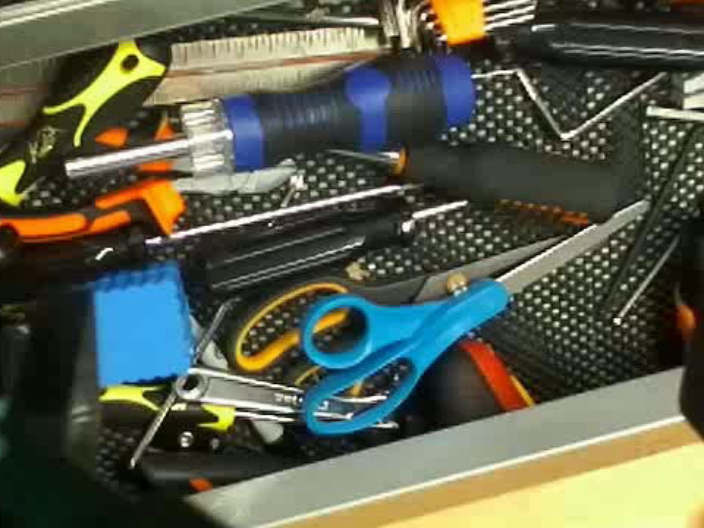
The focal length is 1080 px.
Input: How far would I have to move to get from the spot at (159, 147) to the spot at (434, 40) in a straight line (centimeters)?
Output: 13.7 cm
Input: From the camera's point of view, is the spot at (159, 147) more than 40 cm away? Return a boolean.
Output: True
Input: Give me the range from the camera to the spot at (162, 474). (in centimeters)
Output: 53.7 cm
Input: From the camera, how far is the spot at (241, 103) (centimeters)?
Output: 48.4 cm
Input: Tell me how far into the scene the spot at (248, 509) sits, measured from the camera. (in centimeters)
Output: 50.8 cm
Input: Judging from the image, how far is the spot at (533, 415) from the spot at (162, 474) (centimeters)?
Output: 19.0 cm
